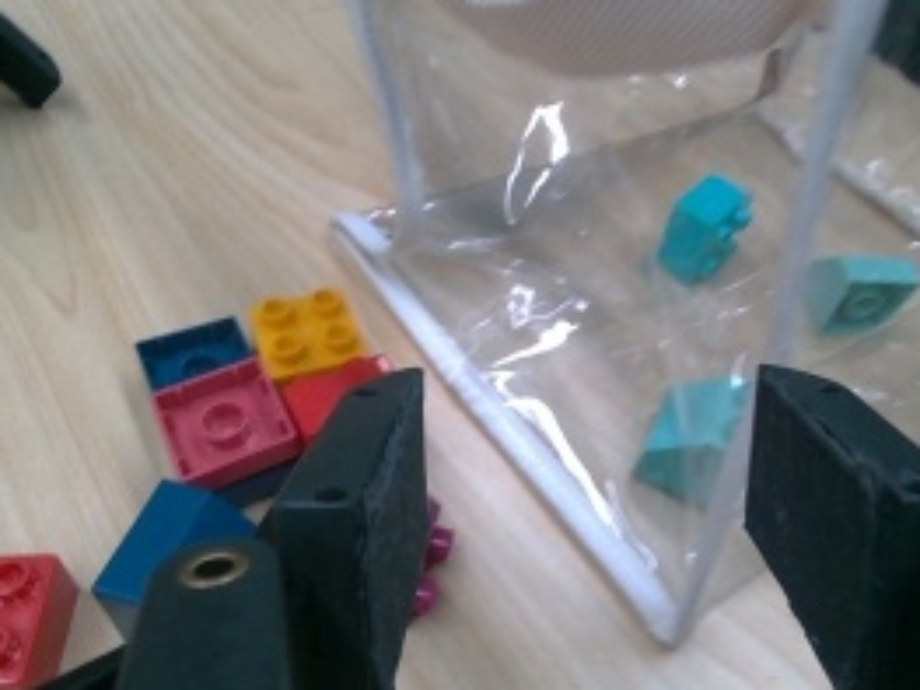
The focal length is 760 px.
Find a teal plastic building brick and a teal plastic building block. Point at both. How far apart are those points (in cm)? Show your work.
Teal plastic building brick: pixel (711, 211), depth ≈ 29.6 cm
Teal plastic building block: pixel (858, 288), depth ≈ 29.2 cm
Gap across the image ≈ 6.4 cm
Depth gap = 29.6 − 29.2 = 0.4 cm
Distance = √(gap across the image² + depth gap²) = √(6.4² + 0.4²) = 6.4 cm
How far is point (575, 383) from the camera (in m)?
0.269
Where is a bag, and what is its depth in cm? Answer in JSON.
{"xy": [834, 166], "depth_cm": 13.3}
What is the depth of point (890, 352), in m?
0.305
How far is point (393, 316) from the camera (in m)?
0.277
